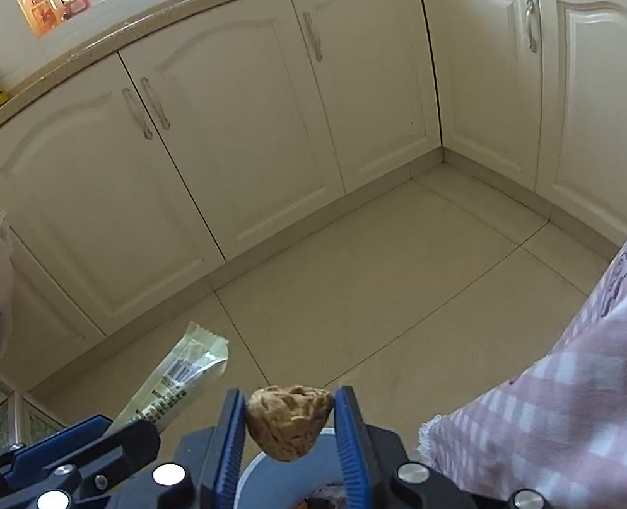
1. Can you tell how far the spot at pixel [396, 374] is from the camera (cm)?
81.6 cm.
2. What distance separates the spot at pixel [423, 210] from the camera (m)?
I'd say 1.189 m.
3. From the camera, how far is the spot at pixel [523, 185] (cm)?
I'd say 105.9 cm.
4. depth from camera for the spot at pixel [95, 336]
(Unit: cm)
It's 98.2 cm away.
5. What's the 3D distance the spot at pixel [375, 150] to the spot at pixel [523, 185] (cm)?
Just about 47.2 cm.
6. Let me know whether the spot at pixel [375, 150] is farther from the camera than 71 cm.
yes
